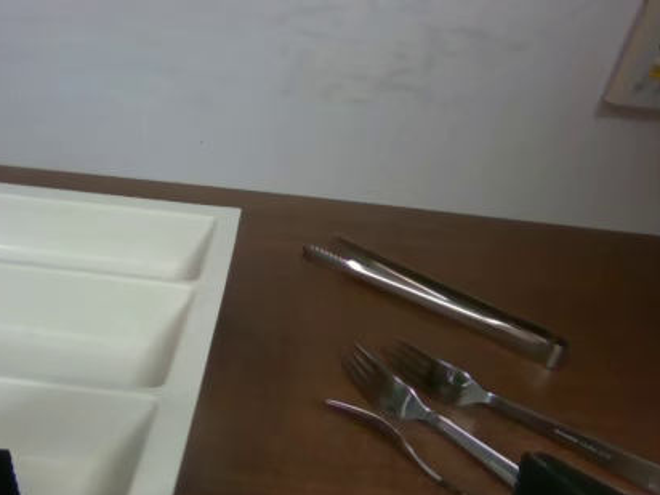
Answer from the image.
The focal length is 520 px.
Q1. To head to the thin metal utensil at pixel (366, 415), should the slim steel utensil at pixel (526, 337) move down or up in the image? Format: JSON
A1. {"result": "down"}

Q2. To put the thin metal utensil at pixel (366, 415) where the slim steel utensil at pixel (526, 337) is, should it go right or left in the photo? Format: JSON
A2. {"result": "right"}

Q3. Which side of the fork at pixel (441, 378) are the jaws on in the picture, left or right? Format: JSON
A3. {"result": "left"}

